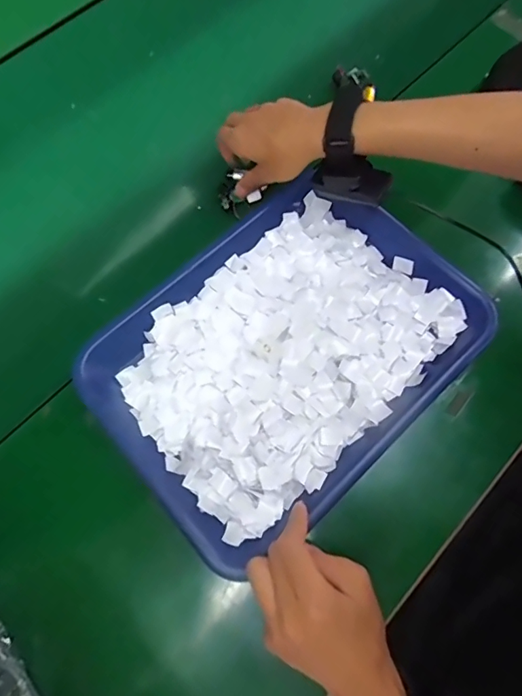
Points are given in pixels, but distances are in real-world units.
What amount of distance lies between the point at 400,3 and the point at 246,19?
28.9 cm

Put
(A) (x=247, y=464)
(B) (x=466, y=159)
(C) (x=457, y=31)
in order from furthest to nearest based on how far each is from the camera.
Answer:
(C) (x=457, y=31), (A) (x=247, y=464), (B) (x=466, y=159)

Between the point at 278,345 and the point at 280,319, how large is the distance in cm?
2.6

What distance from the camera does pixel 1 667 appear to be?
362 mm

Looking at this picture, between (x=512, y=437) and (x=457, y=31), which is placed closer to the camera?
(x=512, y=437)

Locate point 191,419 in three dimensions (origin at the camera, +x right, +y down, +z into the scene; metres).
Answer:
(-0.062, 0.063, 0.420)

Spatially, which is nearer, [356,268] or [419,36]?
[356,268]

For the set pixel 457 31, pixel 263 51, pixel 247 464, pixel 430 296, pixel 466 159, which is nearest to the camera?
pixel 466 159

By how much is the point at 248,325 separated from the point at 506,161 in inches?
10.09

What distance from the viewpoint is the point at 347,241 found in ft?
1.553

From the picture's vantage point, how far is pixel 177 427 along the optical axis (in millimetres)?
418

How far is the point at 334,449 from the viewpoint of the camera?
40.8cm

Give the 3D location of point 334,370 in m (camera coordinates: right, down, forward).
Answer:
(0.068, 0.020, 0.424)

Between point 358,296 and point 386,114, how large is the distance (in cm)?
16.7

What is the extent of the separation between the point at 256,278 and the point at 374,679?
334mm

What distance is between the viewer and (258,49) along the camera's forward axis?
34.62 inches

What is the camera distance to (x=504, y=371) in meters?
0.440

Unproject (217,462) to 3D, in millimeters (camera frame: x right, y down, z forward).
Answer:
(-37, 97, 405)

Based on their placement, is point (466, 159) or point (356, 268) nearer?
point (466, 159)

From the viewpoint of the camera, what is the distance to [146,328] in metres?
0.446

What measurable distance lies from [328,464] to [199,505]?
0.373 ft

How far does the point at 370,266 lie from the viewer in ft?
1.528

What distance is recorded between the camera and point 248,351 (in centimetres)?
43.8
